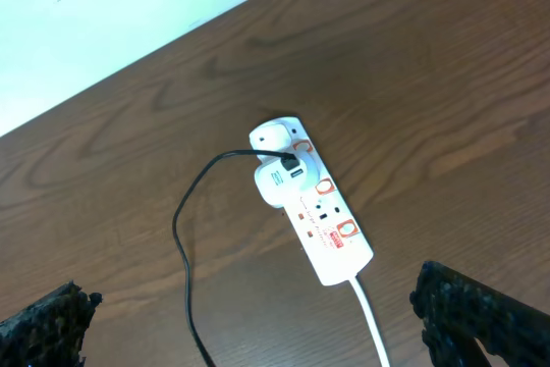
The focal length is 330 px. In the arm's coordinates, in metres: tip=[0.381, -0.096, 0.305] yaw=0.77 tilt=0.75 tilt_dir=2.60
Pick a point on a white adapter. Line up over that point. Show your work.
White adapter: at (297, 188)
Where the gripper would land: (301, 287)
Gap right in the picture ~ 0.005 m
Gap up in the picture ~ 0.105 m
Picture right, in the arm's axes = (cos(yaw), sin(yaw)) = (cos(0.77), sin(0.77)) = (0.718, 0.696)
Picture up, in the arm's axes = (-sin(yaw), cos(yaw)) = (-0.696, 0.718)
Move = gap right * picture right + gap up * picture up = 0.005 * (0.718, 0.696) + 0.105 * (-0.696, 0.718) = (-0.069, 0.079) m
New position = tip + move = (0.381, -0.096) + (-0.069, 0.079) = (0.312, -0.017) m
Length of the move = sqrt((-0.069)**2 + 0.079**2) = 0.105 m
Already lined up (within 0.02 m)? 0.105 >= 0.02, so no
